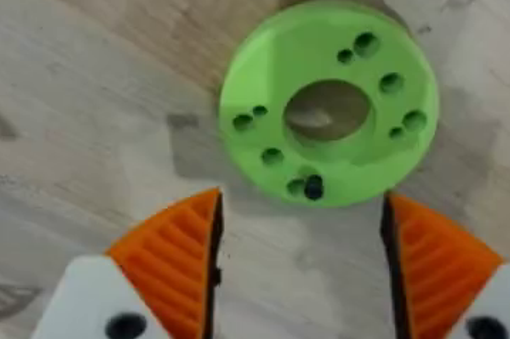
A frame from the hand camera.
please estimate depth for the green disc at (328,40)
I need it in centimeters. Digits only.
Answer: 19.0
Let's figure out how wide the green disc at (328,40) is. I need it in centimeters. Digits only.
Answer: 8.8
